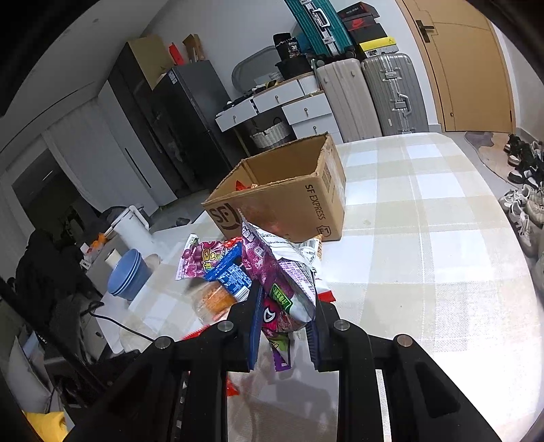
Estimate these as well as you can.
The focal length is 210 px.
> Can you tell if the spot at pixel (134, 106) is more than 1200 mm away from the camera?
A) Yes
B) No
A
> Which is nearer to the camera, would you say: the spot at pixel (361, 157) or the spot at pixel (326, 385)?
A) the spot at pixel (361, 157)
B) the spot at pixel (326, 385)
B
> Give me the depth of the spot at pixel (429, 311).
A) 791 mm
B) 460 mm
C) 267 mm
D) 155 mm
D
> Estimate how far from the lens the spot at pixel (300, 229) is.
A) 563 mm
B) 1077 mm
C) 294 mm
C
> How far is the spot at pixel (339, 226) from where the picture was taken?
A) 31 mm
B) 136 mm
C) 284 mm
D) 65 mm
C
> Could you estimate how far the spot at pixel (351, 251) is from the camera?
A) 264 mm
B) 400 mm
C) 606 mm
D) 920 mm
A
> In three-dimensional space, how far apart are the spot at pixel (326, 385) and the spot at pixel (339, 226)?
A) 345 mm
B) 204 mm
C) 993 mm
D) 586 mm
B
